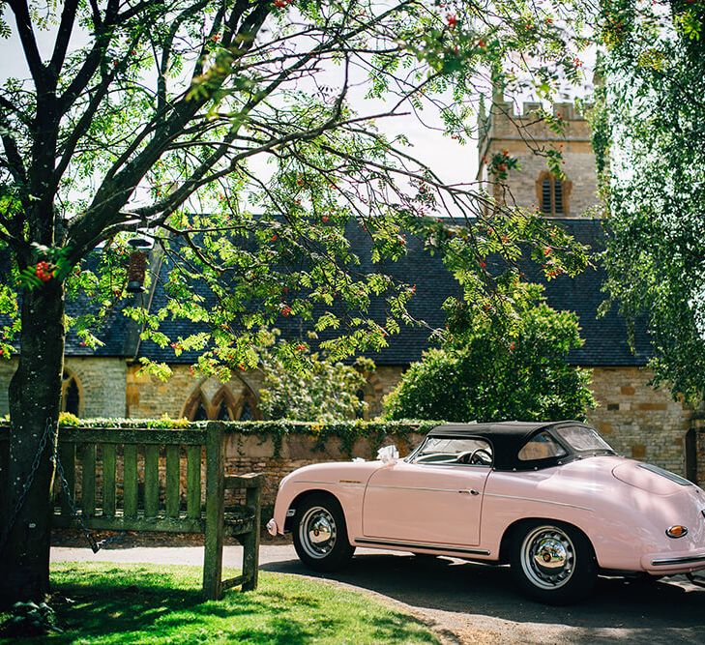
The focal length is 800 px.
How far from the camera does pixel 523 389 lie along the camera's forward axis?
582 inches

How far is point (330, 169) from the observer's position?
7836mm

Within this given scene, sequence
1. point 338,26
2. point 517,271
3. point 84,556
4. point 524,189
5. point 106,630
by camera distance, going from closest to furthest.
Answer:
point 106,630, point 338,26, point 517,271, point 84,556, point 524,189

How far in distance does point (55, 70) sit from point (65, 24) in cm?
43

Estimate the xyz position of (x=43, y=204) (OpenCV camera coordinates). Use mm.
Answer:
(-2704, -1031, 7020)

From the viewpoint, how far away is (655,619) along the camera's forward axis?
6660mm

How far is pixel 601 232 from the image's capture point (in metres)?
26.0

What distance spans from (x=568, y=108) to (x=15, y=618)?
106ft

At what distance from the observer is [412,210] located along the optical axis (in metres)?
7.47

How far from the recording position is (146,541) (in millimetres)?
11258

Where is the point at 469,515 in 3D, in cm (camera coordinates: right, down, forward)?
(112, 185, 767)

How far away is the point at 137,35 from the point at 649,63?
5.12 metres

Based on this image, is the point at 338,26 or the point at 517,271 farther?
the point at 517,271

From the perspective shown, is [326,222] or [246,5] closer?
[246,5]

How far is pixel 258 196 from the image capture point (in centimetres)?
962

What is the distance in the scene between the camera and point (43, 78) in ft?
23.8

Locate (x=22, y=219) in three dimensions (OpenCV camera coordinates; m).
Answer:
(-2.94, -0.91, 7.16)

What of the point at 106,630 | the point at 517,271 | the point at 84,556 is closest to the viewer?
the point at 106,630

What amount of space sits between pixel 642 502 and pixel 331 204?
4.67 meters

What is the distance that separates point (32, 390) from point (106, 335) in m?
14.2

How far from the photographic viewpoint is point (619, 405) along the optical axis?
2061 centimetres

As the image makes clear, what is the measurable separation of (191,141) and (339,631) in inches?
209

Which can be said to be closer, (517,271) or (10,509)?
(10,509)
